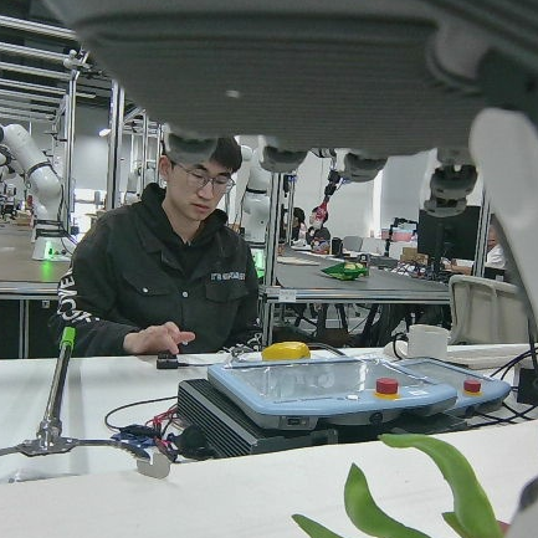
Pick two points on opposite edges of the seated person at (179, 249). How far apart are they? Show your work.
True size: about 46.4 cm
Opposite edges: (70, 264), (245, 241)
Size in pixels = sqrt((245 - 70)^2 + (264 - 241)^2) = 177 px
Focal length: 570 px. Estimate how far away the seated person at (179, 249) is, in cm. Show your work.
Distance = focal length * true size / size in pixels = 570 * 46.4 / 177 = 149.4 cm
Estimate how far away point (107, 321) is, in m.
1.41
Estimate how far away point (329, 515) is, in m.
0.47
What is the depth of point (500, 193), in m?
0.09
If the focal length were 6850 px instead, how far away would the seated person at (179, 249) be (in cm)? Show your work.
Distance = focal length * true size / size in pixels = 6850 * 46.4 / 177 = 1795.7 cm
